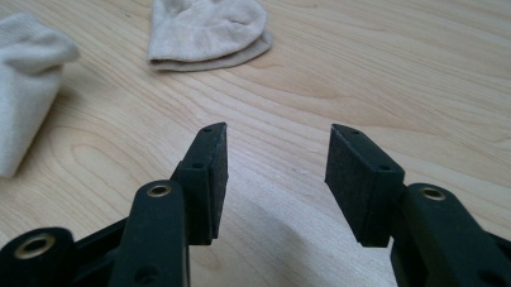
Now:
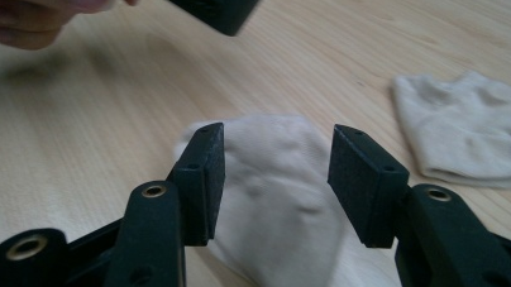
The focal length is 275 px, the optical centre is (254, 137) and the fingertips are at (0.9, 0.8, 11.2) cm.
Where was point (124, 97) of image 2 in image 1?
out of view
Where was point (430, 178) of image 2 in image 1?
[164, 72]
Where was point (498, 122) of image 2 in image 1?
[220, 13]
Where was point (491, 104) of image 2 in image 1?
[216, 1]
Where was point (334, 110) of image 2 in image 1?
[93, 40]
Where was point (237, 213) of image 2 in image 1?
out of view
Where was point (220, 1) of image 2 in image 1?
out of view
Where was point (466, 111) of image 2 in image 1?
[196, 12]
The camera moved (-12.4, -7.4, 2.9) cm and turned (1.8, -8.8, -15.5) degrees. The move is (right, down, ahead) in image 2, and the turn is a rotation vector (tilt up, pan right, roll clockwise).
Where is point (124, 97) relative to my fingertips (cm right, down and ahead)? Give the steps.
Same point in image 1: out of view, so can't triangulate
Depth: about 18.8 cm
Right of the camera = (x - centre x) * depth / focal length = (124 - 254) * 18.8 / 275 = -8.9 cm
Down from the camera = (y - centre y) * depth / focal length = (97 - 137) * 18.8 / 275 = -2.7 cm
Offset = (right, down, depth) - fingertips = (-8.9, -2.7, 18.8) - (0.9, 0.8, 11.2) = (-9.8, -3.5, 7.6) cm
Between the fingers? no
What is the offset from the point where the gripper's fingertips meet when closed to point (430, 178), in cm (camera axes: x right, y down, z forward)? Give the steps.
Same point in image 1: (164, 72)
Lens distortion: small
Without the rotation = (164, 72) rotated by (-1.8, 8.8, 15.5) degrees = (227, 68)
Shift in x = 227 - 430 = -203 px
Pixels from centre = 227 - 254 = -27 px
Depth = (focal length * move right - pixels from centre * move ahead) / shift = (275 * (-12.4) - (-27) * 2.9) / (-203) = (-3410 - (-78.3)) / (-203) = -3331.7 / (-203) = 16.4 cm
Right of the camera = (x - centre x) * depth / focal length = (430 - 254) * 16.4 / 275 = 10.5 cm
Down from the camera = (y - centre y) * depth / focal length = (178 - 137) * 16.4 / 275 = 2.4 cm
Offset = (right, down, depth) - fingertips = (10.5, 2.4, 16.4) - (0.9, 0.8, 11.2) = (9.6, 1.6, 5.2) cm
Between the fingers? no
